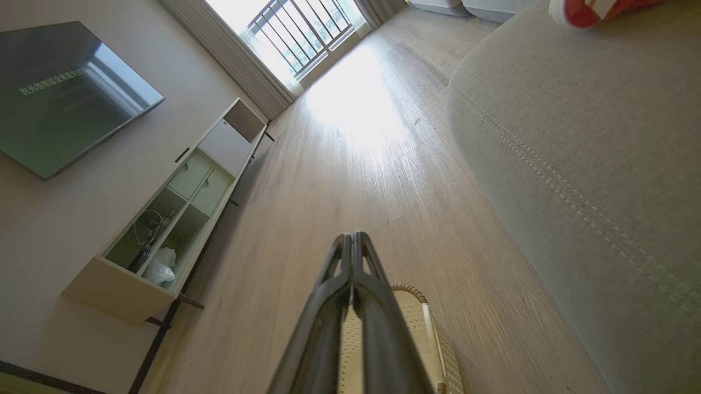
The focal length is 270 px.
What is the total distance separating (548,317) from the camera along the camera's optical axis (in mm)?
436

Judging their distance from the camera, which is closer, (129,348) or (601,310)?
(601,310)

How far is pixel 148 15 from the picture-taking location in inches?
97.23

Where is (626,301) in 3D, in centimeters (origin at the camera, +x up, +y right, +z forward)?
(-6.3, 16.6, 15.4)

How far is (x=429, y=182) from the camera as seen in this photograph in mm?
832

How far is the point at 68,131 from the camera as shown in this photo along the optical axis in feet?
4.318

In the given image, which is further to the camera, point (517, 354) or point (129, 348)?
point (129, 348)

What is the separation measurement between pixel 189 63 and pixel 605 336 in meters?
3.315

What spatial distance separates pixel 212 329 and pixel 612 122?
135.5cm

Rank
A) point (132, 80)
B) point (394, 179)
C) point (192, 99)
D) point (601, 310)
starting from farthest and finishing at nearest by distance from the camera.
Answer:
point (192, 99) > point (132, 80) > point (394, 179) > point (601, 310)

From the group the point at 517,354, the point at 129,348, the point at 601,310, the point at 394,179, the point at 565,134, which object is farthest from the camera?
the point at 129,348

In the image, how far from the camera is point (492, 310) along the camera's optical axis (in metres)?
0.494

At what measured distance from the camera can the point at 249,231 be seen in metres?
1.552

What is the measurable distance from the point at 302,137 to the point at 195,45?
1910mm

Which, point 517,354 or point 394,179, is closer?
point 517,354

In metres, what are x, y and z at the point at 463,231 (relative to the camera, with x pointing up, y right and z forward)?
(-0.085, 0.268, 0.642)

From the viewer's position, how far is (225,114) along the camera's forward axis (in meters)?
2.128

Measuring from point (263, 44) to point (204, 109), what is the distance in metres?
1.246

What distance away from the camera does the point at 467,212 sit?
669 mm

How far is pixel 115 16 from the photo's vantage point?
2.113 metres

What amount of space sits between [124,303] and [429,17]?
251.1 cm

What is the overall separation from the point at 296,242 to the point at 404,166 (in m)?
0.539

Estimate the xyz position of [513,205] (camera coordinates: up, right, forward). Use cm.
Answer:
(-1.1, 18.6, 30.5)
